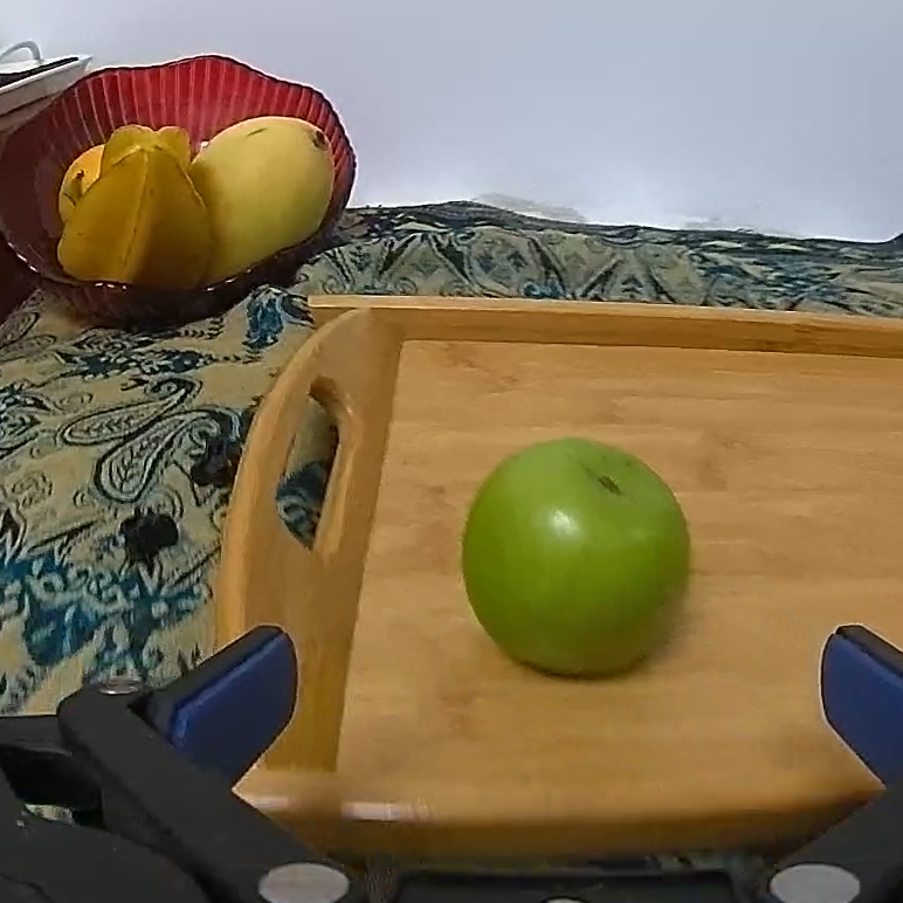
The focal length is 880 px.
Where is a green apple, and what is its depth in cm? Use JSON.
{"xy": [576, 572], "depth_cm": 20.7}
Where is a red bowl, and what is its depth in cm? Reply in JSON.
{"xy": [172, 84], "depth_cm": 53.1}
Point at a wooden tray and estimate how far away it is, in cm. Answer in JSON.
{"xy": [804, 412], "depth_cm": 36.2}
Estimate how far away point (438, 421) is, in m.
0.34
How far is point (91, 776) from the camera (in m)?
0.08
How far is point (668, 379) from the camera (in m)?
0.38
